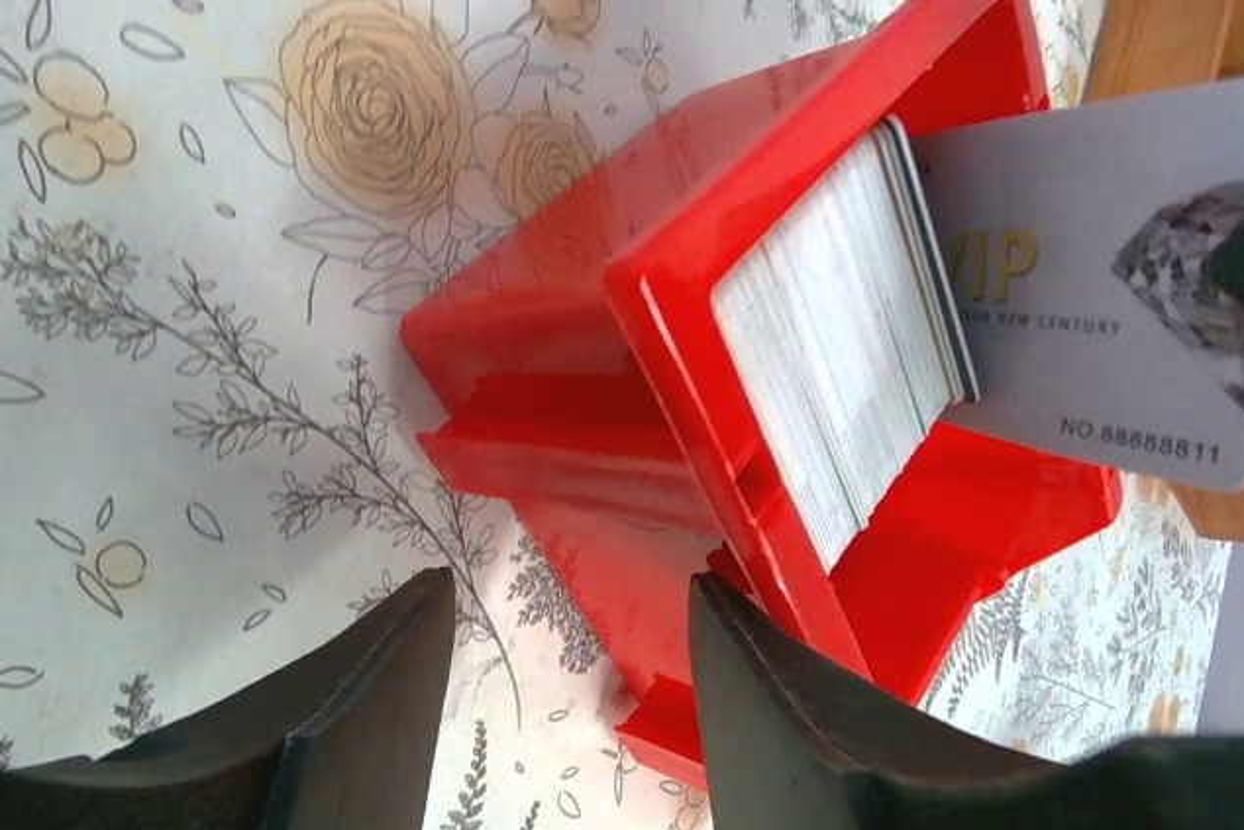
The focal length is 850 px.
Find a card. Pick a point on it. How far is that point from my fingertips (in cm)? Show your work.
Where the fingertips would meet: pixel (572, 586), depth ≈ 14.9 cm
Card: pixel (1091, 195), depth ≈ 12.1 cm
Ahead = object depth - fingertip depth = 12.1 - 14.9 = -2.8 cm
Right of the fingertips ≈ 7.6 cm
Down from the fingertips ≈ -6.0 cm
Straight-line distance = √(ahead² + right² + down²) = √((-2.8)² + 7.6² + (-6.0)²) = 10.1 cm
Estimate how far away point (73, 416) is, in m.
0.126
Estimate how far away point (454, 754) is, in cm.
17.8
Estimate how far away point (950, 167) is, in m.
0.146
